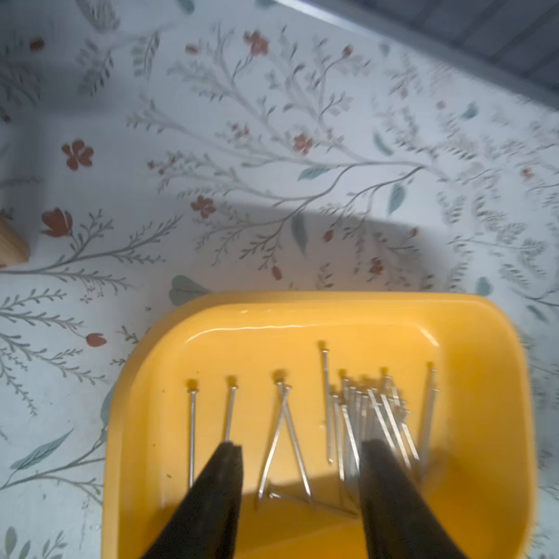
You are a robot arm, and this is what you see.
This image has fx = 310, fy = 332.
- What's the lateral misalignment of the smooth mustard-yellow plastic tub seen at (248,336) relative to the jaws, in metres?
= 0.031 to the left
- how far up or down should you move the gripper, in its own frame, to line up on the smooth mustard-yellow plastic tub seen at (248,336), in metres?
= 0.036 down
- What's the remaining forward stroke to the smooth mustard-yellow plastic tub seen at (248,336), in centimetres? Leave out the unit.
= 10.5
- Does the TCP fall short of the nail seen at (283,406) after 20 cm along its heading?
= No
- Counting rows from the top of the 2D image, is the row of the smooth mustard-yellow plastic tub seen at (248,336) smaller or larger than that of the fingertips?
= Smaller
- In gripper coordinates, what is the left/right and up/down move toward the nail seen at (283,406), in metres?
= 0.009 to the left, 0.075 down
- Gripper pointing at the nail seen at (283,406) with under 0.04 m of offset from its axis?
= No
